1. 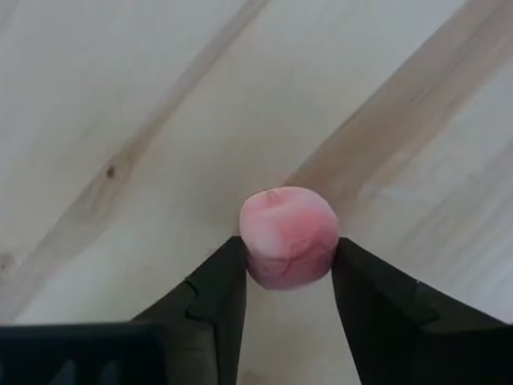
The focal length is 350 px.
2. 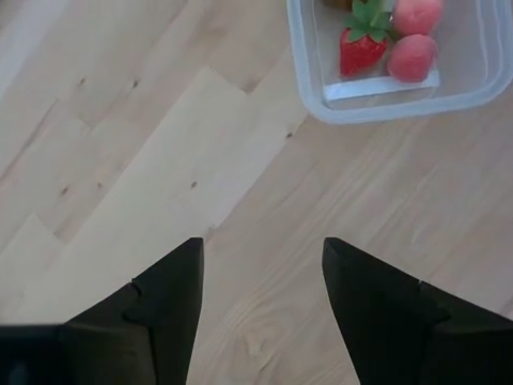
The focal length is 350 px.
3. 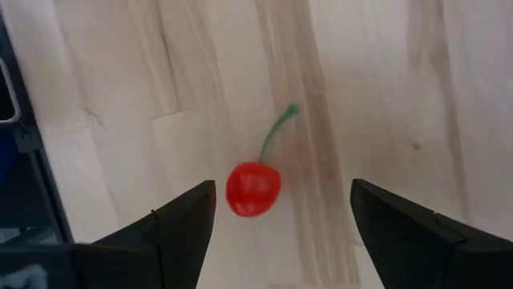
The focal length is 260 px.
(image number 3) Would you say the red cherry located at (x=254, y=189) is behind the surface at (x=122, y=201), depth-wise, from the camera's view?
no

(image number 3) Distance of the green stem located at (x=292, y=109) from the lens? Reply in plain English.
Somewhere near 11.9 centimetres.

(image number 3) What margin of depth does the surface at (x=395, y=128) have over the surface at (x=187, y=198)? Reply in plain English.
by 2.1 centimetres

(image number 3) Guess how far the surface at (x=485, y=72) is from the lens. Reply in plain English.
About 9.5 centimetres.

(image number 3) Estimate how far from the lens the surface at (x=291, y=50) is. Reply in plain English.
Around 11.4 centimetres.

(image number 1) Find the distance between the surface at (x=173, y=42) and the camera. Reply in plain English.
Depth: 10.4 centimetres.

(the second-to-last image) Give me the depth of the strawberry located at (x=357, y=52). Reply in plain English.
Depth: 24.0 centimetres.

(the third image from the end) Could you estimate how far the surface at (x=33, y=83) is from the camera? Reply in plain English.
10.6 centimetres or so.

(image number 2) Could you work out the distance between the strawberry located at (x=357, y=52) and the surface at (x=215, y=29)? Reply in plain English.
Roughly 11.7 centimetres.

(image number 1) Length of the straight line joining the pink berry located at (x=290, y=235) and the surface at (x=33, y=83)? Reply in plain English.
Approximately 9.0 centimetres.

